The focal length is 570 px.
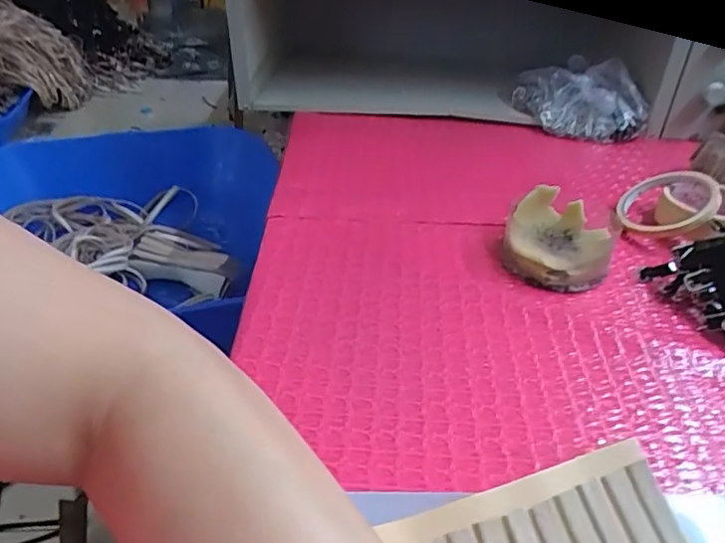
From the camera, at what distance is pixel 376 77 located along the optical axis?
98.2cm

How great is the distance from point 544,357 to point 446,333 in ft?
0.240

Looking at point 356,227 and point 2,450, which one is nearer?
point 2,450

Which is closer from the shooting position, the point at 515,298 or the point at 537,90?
the point at 515,298

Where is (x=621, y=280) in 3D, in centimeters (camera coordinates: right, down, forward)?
(22.7, 0.8, 49.7)

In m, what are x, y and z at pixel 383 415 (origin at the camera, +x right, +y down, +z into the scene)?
(0.014, 0.093, 0.368)

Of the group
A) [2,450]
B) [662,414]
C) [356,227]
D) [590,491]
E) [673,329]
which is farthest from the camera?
[356,227]

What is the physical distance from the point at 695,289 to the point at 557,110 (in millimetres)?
395

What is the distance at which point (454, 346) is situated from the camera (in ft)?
1.391

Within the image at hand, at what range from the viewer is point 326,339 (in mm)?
430

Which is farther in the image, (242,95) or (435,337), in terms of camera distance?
(242,95)

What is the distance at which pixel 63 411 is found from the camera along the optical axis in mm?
176

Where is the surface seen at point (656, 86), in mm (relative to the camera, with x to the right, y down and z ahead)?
(387, -244, 747)

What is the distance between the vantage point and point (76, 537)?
948mm

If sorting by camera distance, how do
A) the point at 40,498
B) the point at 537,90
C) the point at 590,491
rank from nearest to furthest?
the point at 590,491
the point at 537,90
the point at 40,498

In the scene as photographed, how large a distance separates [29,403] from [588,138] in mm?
741

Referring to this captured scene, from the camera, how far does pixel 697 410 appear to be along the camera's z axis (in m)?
0.383

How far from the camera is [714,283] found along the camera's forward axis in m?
0.450

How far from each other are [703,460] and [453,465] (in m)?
0.157

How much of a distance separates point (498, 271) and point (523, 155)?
305mm

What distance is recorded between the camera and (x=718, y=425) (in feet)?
1.226

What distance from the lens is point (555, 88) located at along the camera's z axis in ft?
2.548

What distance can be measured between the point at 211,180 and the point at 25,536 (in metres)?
0.760
